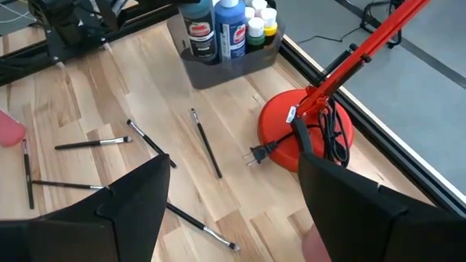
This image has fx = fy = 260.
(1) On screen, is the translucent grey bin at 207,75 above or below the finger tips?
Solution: above
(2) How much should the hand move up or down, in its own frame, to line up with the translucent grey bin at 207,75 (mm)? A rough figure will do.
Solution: down 42 millimeters
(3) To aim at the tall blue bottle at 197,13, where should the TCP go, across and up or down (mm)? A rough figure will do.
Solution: left 35 millimeters, then up 64 millimeters
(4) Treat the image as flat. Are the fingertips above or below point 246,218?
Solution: above
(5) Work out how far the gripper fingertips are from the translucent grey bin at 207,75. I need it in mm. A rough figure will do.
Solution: approx. 385 millimeters
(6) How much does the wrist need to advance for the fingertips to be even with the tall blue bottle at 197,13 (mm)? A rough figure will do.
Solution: approx. 297 millimeters
